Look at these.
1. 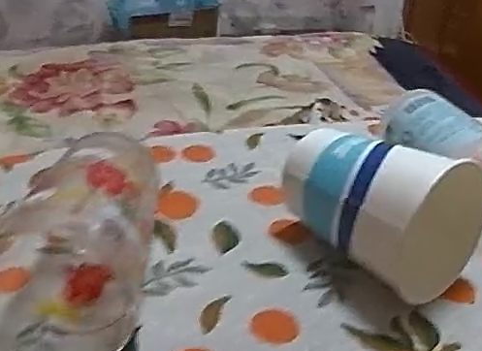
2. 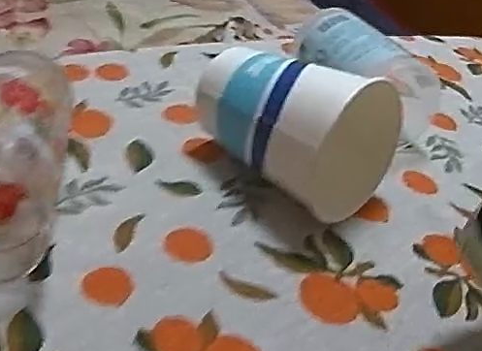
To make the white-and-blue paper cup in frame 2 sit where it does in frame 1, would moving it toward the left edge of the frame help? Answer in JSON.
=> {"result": "no"}
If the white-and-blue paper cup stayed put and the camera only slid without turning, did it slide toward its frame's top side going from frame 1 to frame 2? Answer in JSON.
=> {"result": "no"}
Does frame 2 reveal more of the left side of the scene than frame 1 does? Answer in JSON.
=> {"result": "no"}
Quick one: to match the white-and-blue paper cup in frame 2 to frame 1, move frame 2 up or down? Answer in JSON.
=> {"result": "down"}
